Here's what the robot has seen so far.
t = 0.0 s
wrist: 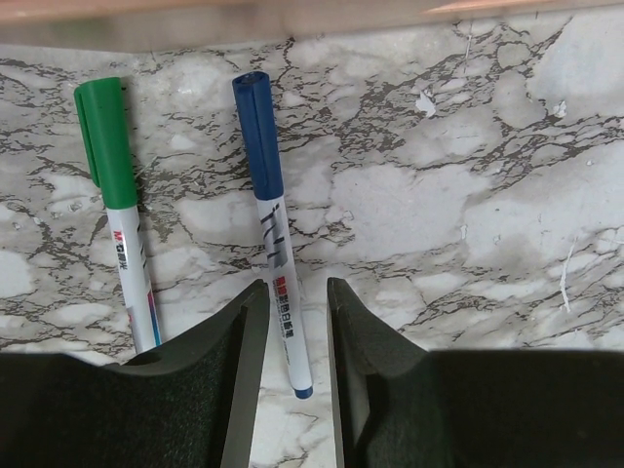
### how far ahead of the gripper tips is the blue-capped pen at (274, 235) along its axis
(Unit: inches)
0.5

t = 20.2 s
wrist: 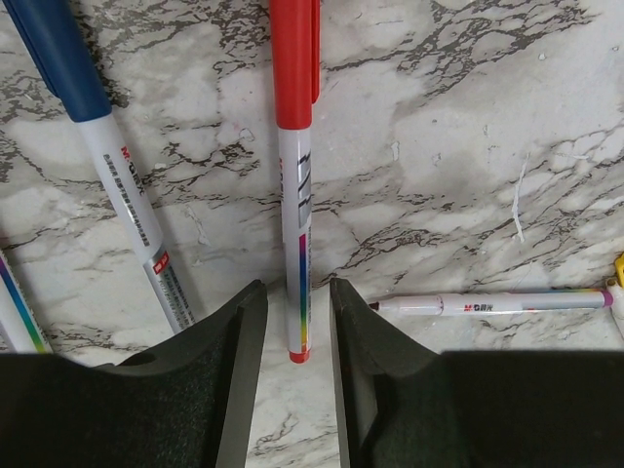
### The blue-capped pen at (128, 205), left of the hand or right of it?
left

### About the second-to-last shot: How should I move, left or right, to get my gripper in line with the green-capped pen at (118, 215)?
left

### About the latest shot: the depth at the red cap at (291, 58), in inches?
4.1

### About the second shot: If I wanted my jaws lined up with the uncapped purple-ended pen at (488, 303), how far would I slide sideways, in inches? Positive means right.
3.4

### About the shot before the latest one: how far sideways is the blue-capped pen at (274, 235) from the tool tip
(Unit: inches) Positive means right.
-0.3

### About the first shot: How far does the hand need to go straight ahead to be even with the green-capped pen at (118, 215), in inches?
0.4

